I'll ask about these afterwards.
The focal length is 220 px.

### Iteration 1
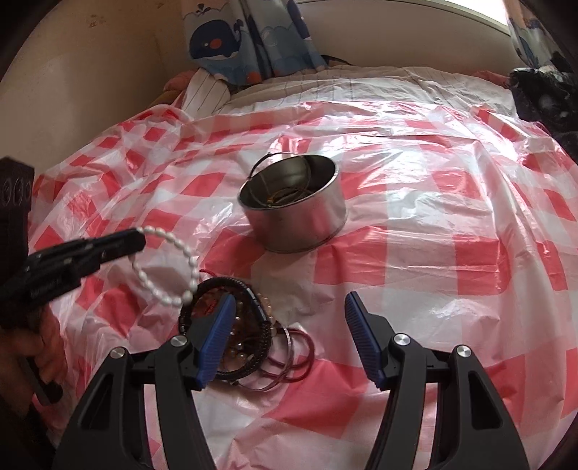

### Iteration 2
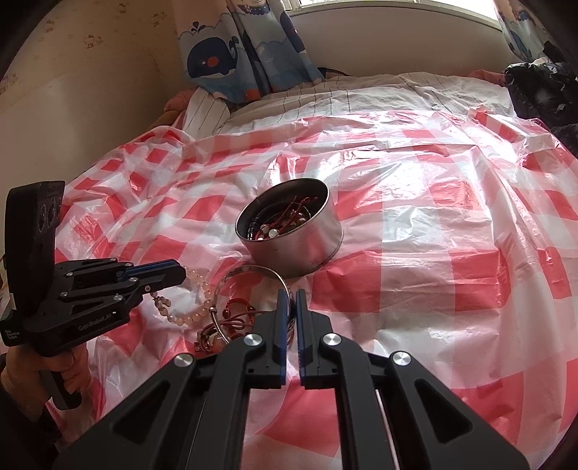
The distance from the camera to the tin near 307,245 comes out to 18 cm.
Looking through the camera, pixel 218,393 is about 5 cm away.
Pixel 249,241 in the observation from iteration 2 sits 18 cm from the camera.
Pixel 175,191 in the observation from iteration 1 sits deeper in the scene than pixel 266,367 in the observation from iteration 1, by 16 cm.
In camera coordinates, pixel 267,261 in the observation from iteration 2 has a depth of 19 cm.
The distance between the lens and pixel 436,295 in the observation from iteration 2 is 13 cm.
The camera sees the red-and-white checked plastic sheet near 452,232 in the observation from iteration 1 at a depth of 15 cm.
